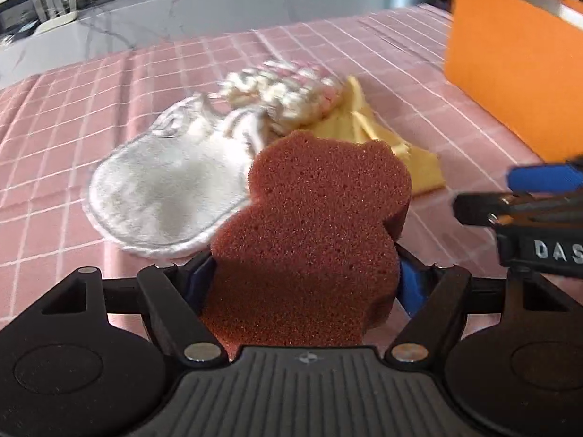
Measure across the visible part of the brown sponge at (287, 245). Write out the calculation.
True size ≈ 6.5 cm
Opposite edges: (215, 236), (398, 260)
Size in the image = √((398 - 215)² + (260 - 236)²) = 185 px
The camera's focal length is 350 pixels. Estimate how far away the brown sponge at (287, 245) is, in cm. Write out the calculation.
Depth = focal length · true size / size in the image = 350 · 6.5 / 185 = 12.3 cm
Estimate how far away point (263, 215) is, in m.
0.13
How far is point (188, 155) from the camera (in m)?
0.25
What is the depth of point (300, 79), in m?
0.29
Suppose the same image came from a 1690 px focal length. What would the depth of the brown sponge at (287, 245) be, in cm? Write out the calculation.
Depth = focal length · true size / size in the image = 1690 · 6.5 / 185 = 59.4 cm
